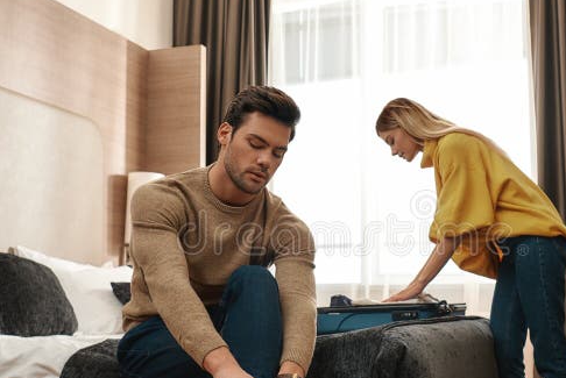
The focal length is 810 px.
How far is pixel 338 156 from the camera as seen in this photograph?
4.35 meters

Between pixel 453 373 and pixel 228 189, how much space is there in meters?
0.75

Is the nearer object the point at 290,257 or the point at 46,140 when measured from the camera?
the point at 290,257

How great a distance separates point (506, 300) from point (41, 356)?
4.49ft

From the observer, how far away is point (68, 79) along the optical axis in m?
3.88

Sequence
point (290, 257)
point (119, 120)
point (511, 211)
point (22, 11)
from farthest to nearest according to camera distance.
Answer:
point (119, 120) > point (22, 11) > point (511, 211) > point (290, 257)

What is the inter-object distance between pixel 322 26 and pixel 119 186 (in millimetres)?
1395

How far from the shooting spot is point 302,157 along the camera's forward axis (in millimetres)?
4420

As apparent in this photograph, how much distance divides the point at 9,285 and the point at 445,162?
4.86 ft

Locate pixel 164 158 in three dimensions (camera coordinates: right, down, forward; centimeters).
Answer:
(-63, -16, 447)

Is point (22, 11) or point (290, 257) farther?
point (22, 11)

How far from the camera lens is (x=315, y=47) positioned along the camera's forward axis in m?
4.51

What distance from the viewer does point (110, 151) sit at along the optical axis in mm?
4175

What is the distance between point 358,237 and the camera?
422cm

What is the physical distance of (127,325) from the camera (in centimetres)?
181

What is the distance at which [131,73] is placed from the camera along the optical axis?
14.5ft

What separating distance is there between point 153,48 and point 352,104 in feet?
3.89

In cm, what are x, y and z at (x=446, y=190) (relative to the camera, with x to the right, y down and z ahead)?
(51, 0, 250)

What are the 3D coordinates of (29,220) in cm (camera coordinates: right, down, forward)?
(-107, 14, 354)

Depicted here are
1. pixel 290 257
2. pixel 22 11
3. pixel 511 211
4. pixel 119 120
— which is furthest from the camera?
pixel 119 120

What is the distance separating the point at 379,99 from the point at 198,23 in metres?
1.17

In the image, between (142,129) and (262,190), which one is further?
(142,129)

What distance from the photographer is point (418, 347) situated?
1816mm
